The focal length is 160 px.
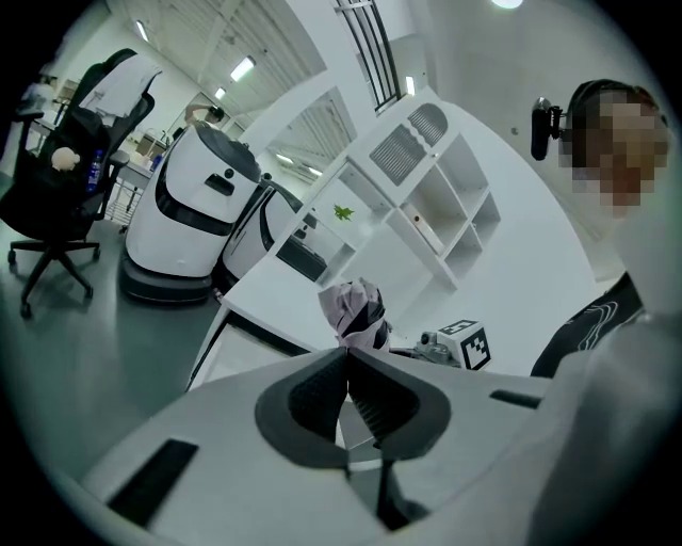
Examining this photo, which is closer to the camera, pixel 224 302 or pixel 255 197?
pixel 224 302

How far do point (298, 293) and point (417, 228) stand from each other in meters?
0.60

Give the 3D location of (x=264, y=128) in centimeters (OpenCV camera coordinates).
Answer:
(-73.3, -134.9, 113.2)

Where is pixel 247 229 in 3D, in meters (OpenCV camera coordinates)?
(-0.765, -0.334, 1.171)

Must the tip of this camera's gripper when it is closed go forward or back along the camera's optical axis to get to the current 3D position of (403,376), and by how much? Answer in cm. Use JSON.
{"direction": "back", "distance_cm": 4.4}

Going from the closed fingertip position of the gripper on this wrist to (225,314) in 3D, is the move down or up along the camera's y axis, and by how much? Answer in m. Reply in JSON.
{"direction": "down", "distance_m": 0.042}

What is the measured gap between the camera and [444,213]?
879 millimetres

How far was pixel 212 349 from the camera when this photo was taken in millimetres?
265

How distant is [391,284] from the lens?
1349 millimetres

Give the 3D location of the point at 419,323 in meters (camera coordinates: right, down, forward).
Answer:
(0.518, 0.355, 0.992)

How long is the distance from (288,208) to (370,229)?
2.572ft

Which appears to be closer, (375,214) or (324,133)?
(375,214)

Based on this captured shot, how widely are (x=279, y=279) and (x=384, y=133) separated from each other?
27.83 inches

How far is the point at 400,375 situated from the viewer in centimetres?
6.7

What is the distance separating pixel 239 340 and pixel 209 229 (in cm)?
76.7

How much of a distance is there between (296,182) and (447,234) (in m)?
5.47

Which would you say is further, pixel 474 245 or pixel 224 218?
pixel 474 245

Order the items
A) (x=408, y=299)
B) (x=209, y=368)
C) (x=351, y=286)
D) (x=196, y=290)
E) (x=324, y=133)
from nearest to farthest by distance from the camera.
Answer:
(x=351, y=286) < (x=209, y=368) < (x=196, y=290) < (x=408, y=299) < (x=324, y=133)

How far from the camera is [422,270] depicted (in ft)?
4.00

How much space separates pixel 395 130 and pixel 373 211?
38.9 cm

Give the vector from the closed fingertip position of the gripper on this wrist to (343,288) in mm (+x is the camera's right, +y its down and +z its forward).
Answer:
(-6, -33, 79)

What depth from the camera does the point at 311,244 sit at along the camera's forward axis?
62.55 inches

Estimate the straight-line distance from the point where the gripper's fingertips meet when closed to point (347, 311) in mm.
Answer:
74

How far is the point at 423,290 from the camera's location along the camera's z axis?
3.668ft

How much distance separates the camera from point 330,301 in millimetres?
193

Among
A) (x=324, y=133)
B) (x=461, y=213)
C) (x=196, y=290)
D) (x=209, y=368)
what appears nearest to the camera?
(x=209, y=368)

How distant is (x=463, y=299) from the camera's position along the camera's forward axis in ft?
2.76
